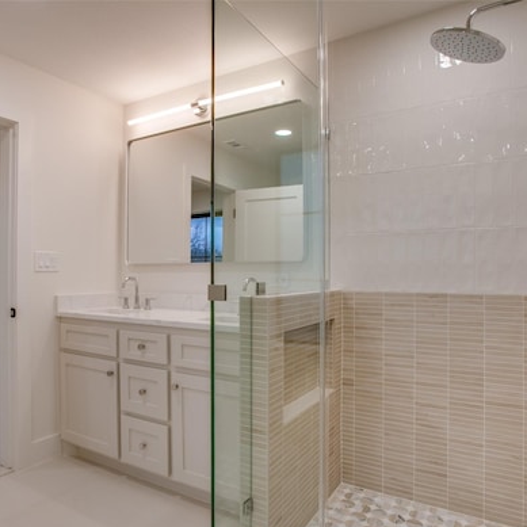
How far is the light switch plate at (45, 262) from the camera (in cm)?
251.6
